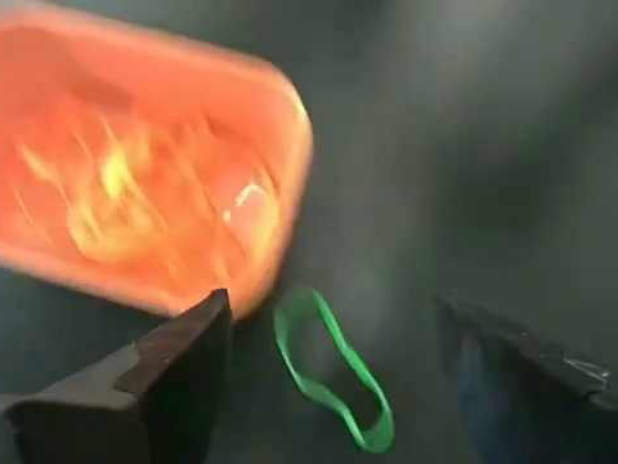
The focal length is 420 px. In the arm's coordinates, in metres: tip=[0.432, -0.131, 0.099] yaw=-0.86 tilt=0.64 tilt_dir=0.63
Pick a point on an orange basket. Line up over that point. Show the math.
Orange basket: pixel (113, 181)
Where the gripper would land: (306, 331)
Error right in the image ≈ -0.092 m
Error up in the image ≈ 0.068 m
Image right, in the arm's axes = (cos(yaw), sin(yaw)) = (cos(-0.86), sin(-0.86)) = (0.652, -0.758)
Image up, in the arm's axes = (-sin(yaw), cos(yaw)) = (0.758, 0.652)
Move = error right × image right + error up × image up = -0.092 × (0.652, -0.758) + 0.068 × (0.758, 0.652) = (-0.008, 0.114) m
Goal = tip + move = (0.432, -0.131) + (-0.008, 0.114) = (0.424, -0.017) m
Length of the move = √((-0.008)² + 0.114²) = 0.114 m
Lined up before the move (within 0.02 m)? 0.114 ≥ 0.02, so no
